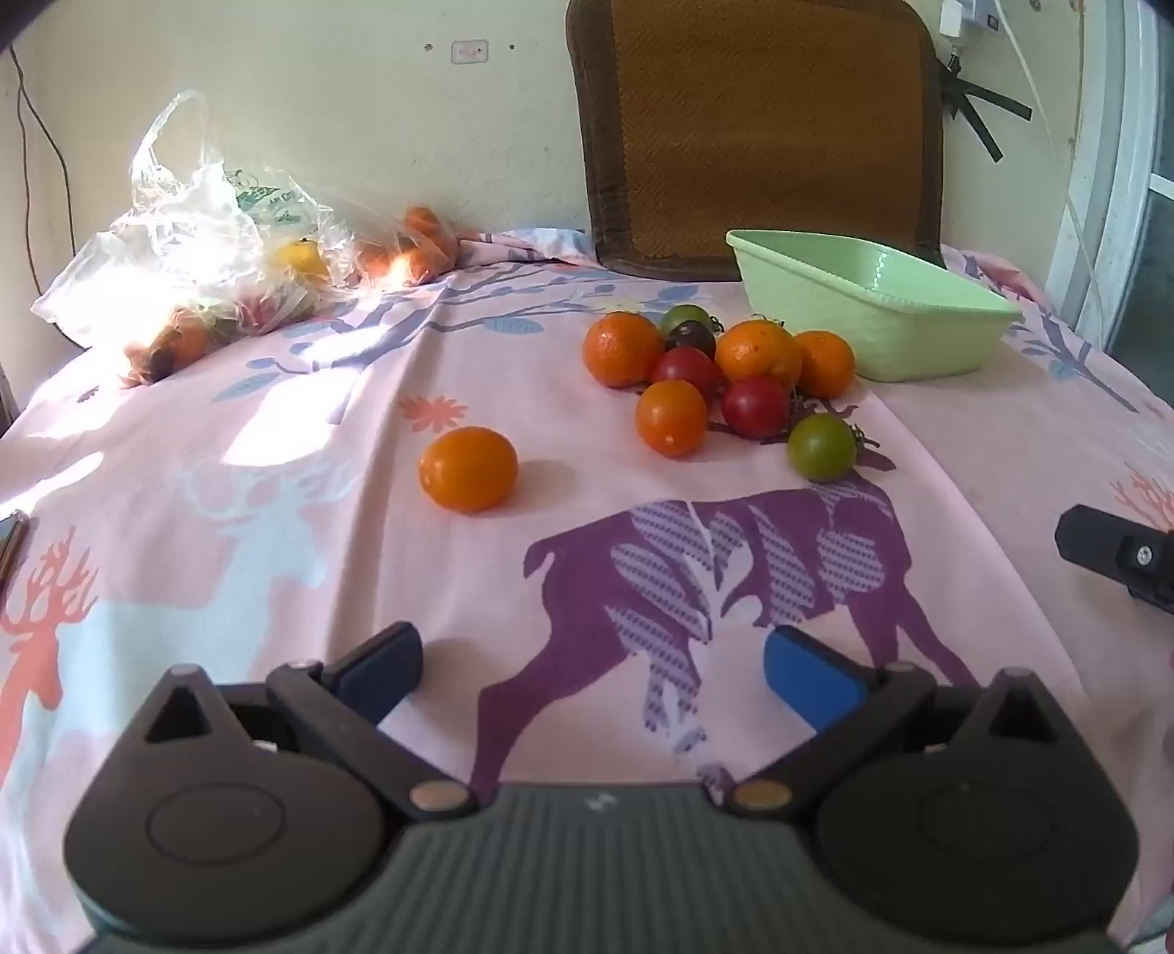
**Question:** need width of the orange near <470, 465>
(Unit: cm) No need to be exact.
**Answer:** About 3 centimeters across.

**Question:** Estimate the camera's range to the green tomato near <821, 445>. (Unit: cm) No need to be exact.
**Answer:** That's 19 centimeters.

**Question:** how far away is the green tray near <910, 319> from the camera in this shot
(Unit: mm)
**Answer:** About 229 millimeters from the camera.

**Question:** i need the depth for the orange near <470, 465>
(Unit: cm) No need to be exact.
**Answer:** The camera is 18 centimeters from the orange near <470, 465>.

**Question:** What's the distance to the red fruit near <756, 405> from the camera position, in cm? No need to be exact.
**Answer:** 21 centimeters from the camera.

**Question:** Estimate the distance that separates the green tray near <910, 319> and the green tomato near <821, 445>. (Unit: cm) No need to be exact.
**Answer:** My estimate is 11 centimeters.

